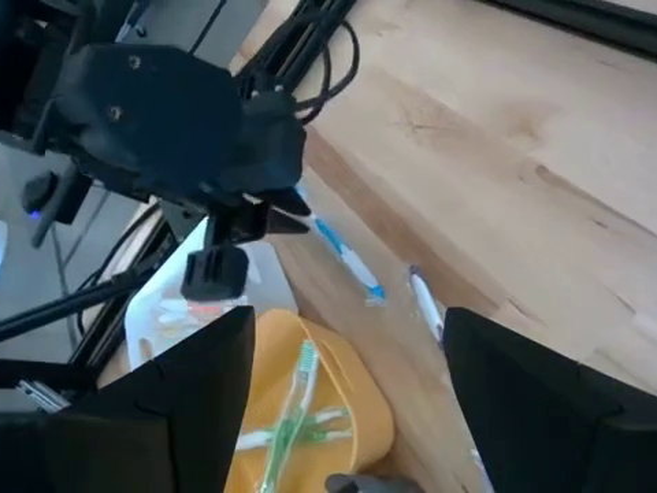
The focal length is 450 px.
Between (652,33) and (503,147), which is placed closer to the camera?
(652,33)

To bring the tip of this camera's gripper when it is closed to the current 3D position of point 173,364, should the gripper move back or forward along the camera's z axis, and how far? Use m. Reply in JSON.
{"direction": "back", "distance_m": 0.038}

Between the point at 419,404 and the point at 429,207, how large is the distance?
0.550ft

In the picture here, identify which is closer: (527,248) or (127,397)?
(127,397)

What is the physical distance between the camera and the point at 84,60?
0.171 m

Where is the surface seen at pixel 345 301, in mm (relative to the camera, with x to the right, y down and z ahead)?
(16, 54, 431)

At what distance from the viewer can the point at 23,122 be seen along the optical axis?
20.7 centimetres

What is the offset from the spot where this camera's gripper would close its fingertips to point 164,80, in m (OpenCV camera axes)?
(-0.077, -0.091, 0.080)

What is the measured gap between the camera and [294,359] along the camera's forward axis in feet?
1.375

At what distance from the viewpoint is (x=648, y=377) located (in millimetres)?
276

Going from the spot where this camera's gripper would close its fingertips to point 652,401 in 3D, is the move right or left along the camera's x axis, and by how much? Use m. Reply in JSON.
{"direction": "right", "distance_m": 0.040}

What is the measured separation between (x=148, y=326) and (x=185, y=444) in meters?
0.508

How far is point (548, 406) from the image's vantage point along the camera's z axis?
2.68 inches

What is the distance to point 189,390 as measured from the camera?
6.4 centimetres

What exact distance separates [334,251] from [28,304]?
3.771 meters

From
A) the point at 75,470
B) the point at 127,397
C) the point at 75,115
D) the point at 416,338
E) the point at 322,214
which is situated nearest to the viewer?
the point at 75,470

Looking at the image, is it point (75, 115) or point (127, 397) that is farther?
point (75, 115)

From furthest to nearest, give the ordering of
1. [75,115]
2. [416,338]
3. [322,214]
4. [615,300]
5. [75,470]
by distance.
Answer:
[322,214]
[416,338]
[615,300]
[75,115]
[75,470]

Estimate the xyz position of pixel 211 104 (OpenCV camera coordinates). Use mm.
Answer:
(-55, -66, 205)

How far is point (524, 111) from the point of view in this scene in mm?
367

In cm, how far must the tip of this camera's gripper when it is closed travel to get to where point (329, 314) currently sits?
33.5

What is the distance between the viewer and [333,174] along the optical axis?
485 mm

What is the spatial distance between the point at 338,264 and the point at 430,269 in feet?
0.328

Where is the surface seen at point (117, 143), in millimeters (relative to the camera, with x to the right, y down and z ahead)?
(-89, -43, 182)

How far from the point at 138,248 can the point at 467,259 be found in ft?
1.693

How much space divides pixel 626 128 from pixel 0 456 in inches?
14.99

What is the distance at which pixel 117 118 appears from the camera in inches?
7.08
